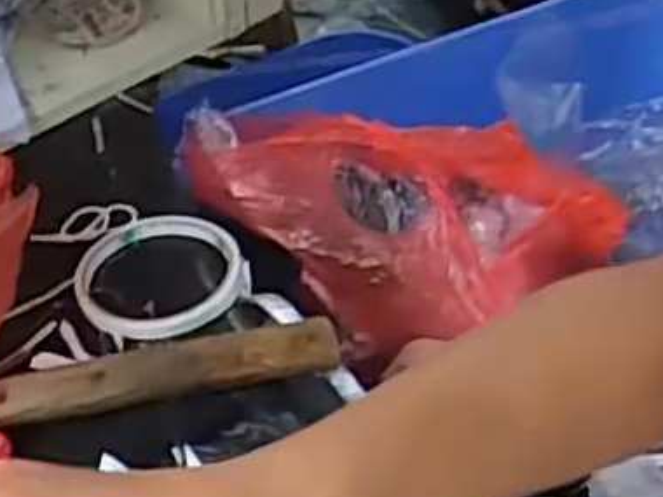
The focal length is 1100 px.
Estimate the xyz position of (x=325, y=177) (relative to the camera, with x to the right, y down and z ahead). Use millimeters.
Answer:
(-4, -48, 747)

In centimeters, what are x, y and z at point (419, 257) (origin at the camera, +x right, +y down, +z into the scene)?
(5.7, 0.6, 71.1)

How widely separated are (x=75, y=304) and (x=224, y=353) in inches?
3.84

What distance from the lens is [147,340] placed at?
1.775 ft

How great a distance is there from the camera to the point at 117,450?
0.48 meters

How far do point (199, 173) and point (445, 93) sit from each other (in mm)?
316

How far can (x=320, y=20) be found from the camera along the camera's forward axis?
214.3cm

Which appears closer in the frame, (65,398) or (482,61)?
(65,398)

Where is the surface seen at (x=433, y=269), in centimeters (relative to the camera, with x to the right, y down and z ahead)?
(6.5, 1.3, 70.9)

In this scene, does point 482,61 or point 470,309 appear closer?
point 470,309

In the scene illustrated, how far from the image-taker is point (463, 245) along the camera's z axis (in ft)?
2.29

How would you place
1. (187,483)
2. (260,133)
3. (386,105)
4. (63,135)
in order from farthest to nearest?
(386,105) > (260,133) > (63,135) > (187,483)

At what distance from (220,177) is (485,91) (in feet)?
1.14

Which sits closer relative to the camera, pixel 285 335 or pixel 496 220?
pixel 285 335

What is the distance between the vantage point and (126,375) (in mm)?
495

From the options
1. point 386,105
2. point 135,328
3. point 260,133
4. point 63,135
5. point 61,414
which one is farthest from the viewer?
point 386,105

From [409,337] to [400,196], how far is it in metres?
0.12

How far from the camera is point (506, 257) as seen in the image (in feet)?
2.44

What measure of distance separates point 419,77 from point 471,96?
0.210 feet

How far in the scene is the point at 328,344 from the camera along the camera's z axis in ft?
1.71

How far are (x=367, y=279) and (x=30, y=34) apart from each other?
275mm

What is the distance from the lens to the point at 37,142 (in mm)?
664

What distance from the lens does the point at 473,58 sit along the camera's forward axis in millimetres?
980
